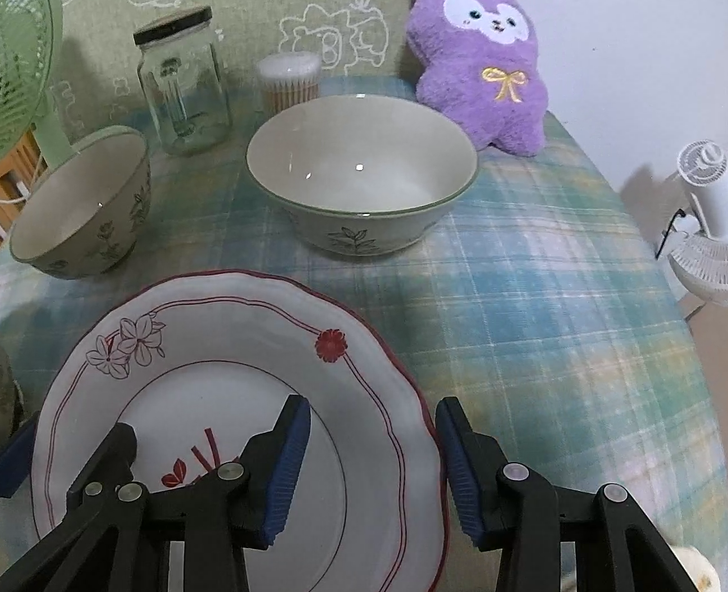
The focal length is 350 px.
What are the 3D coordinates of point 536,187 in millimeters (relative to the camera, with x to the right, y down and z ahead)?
(156, -101, 277)

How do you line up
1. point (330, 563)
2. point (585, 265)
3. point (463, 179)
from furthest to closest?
point (585, 265) > point (463, 179) > point (330, 563)

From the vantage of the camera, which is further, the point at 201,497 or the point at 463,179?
the point at 463,179

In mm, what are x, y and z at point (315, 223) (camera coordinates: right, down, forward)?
(-23, -34, 159)

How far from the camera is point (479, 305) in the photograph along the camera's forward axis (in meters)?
0.206

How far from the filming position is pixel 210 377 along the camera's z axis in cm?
14.0

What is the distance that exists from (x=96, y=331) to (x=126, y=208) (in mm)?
89

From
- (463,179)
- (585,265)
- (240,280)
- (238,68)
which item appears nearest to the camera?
(240,280)

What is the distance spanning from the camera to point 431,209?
152 mm

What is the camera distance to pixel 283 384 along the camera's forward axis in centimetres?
13.8

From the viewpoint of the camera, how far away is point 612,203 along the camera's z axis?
27.9 cm

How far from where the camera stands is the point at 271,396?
0.137 m

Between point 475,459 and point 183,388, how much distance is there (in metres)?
0.125

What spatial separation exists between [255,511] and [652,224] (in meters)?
0.878

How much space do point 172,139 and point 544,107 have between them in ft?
1.193

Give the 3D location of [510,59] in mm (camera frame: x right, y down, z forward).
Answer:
(130, -218, 241)

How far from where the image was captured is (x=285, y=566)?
0.326ft

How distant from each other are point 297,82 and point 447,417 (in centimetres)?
27.8

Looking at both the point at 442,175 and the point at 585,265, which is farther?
the point at 585,265

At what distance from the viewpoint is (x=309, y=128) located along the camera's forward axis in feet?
0.678

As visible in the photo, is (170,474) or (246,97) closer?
(170,474)

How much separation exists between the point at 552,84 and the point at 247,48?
0.403 metres

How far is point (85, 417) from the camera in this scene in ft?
0.375
